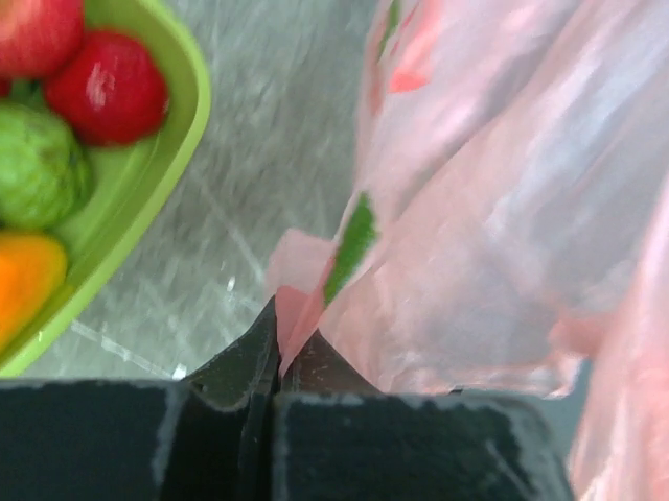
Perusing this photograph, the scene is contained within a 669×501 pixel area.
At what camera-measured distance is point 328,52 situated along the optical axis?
1.412 ft

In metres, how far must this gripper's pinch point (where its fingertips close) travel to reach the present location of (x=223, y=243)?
0.222

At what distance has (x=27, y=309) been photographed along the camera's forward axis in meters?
0.239

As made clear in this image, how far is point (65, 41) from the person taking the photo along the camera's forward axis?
8.93 inches

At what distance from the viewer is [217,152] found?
1.188ft

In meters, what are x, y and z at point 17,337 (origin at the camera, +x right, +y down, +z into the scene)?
(-0.171, 0.047, 0.232)

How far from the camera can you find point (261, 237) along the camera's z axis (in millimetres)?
374

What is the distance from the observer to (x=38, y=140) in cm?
23.5

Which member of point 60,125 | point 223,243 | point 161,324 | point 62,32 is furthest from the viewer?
point 223,243

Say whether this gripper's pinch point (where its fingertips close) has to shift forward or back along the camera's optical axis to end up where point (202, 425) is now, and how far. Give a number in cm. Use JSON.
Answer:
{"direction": "back", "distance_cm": 10.8}

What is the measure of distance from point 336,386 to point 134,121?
0.255 meters

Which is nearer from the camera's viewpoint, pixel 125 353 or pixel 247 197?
pixel 125 353

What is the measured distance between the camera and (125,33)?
27.6 centimetres

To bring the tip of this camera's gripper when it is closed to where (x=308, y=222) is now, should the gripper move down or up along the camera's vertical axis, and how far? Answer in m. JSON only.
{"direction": "up", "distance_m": 0.043}

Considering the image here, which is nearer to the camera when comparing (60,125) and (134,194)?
(60,125)

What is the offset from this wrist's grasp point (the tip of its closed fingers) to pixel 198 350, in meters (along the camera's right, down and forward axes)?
(-0.090, 0.058, 0.189)

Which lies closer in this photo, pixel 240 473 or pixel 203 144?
pixel 240 473

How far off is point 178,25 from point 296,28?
0.543 feet

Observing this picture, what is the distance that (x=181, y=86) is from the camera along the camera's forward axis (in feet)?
0.951

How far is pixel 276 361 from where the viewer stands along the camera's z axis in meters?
0.090

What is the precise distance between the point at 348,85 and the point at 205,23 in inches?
5.59

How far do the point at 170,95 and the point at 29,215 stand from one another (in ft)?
0.386

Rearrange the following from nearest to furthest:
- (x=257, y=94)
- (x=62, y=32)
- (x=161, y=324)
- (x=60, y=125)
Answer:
(x=62, y=32), (x=60, y=125), (x=161, y=324), (x=257, y=94)

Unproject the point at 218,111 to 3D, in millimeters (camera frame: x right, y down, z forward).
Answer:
(-96, -115, 367)

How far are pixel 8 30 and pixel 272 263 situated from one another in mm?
231

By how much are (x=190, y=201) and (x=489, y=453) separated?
1.124 ft

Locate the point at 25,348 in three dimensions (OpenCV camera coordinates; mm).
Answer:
(-155, 49, 215)
